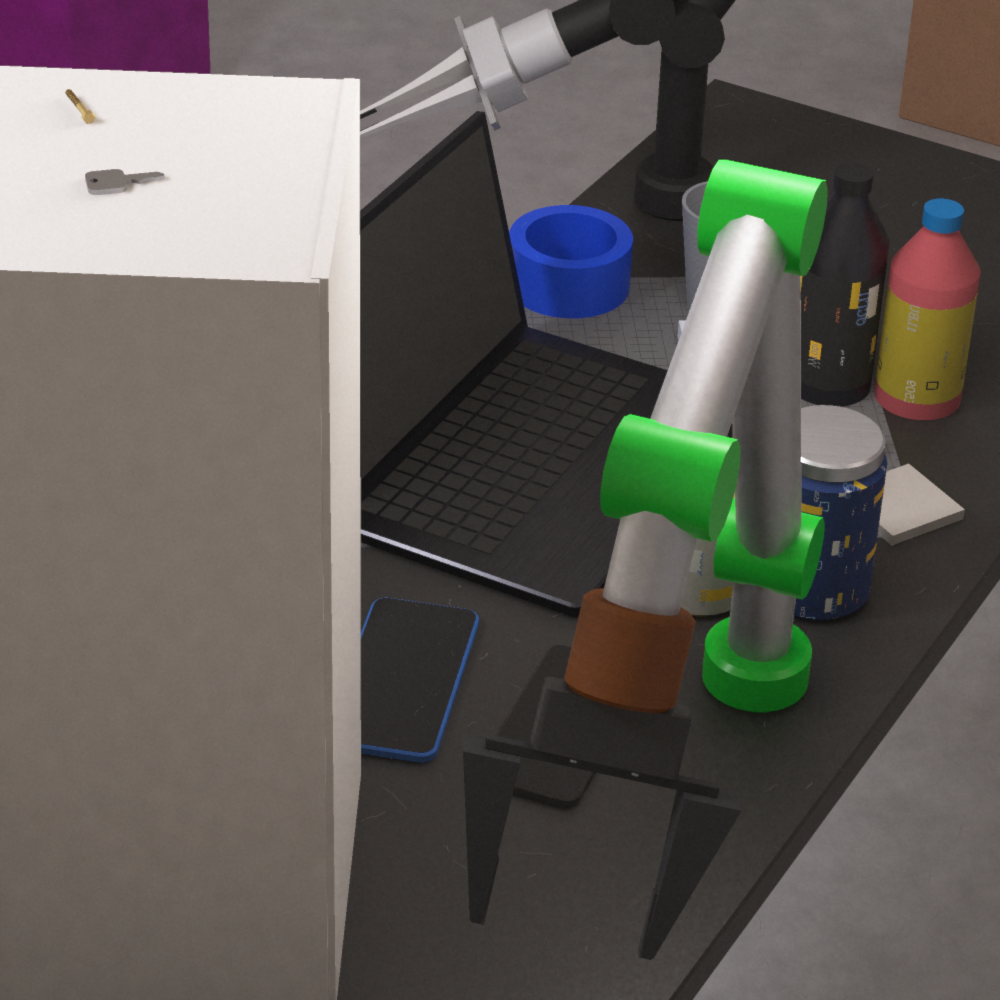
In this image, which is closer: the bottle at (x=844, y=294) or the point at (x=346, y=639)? point at (x=346, y=639)
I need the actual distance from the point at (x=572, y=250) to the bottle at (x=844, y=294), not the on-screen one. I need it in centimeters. 30
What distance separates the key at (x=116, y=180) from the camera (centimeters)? 140
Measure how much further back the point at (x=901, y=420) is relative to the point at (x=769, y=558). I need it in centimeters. 36
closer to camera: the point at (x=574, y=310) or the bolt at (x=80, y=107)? bolt at (x=80, y=107)
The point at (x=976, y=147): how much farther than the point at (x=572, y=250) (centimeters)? 186
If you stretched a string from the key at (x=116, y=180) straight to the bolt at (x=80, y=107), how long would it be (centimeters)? 8
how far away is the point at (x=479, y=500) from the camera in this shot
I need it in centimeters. 203
